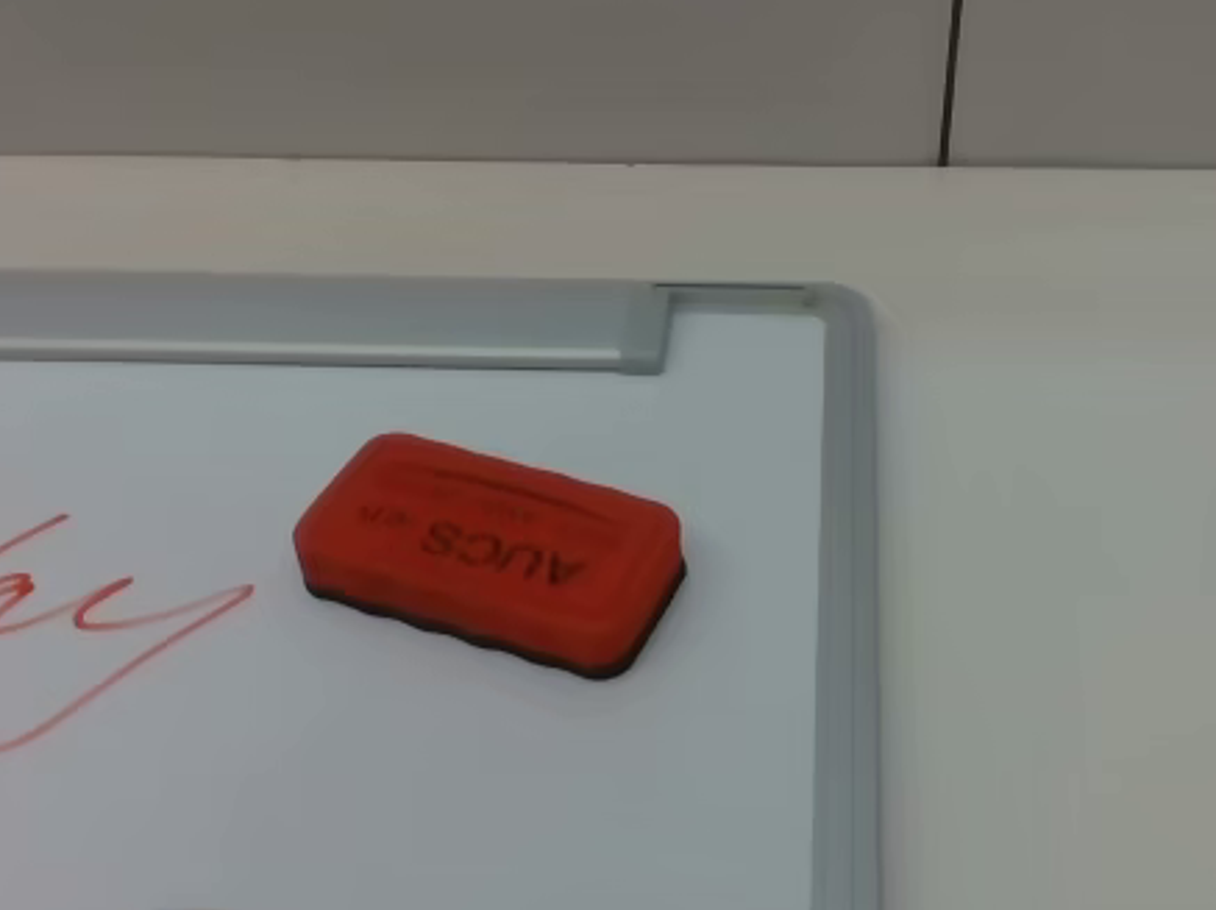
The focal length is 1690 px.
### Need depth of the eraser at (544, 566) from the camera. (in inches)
approx. 18.0 inches

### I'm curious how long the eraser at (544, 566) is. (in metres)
approx. 0.103 metres

